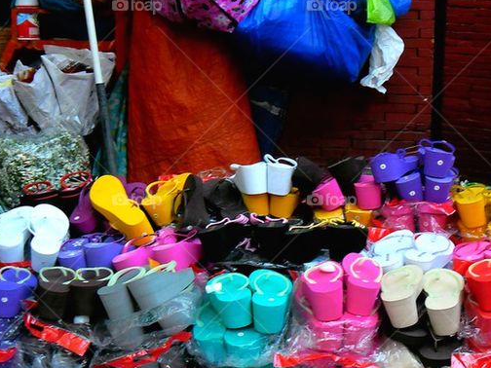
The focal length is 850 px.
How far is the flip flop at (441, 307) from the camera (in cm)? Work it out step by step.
Edge pixels: (444, 268), (440, 337)
True size ≈ 24.1 cm
Apparent size = √((444 − 440)² + (337 − 268)²) = 69 px
Depth = focal length × true size ÷ apparent size = 850 × 24.1 ÷ 69 = 296.9 cm
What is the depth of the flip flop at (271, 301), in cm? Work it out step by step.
Edge pixels: (269, 269), (275, 334)
True size ≈ 22.8 cm
Apparent size = √((275 − 269)² + (334 − 269)²) = 65 px
Depth = focal length × true size ÷ apparent size = 850 × 22.8 ÷ 65 = 298.2 cm
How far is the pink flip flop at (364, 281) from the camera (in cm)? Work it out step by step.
Edge pixels: (362, 254), (362, 316)
True size ≈ 21.9 cm
Apparent size = 316 − 254 = 62 px
Depth = focal length × true size ÷ apparent size = 850 × 21.9 ÷ 62 = 300.2 cm
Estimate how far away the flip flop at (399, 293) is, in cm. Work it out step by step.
Edge pixels: (404, 265), (398, 329)
True size ≈ 22.3 cm
Apparent size = √((404 − 398)² + (329 − 265)²) = 64 px
Depth = focal length × true size ÷ apparent size = 850 × 22.3 ÷ 64 = 296.2 cm
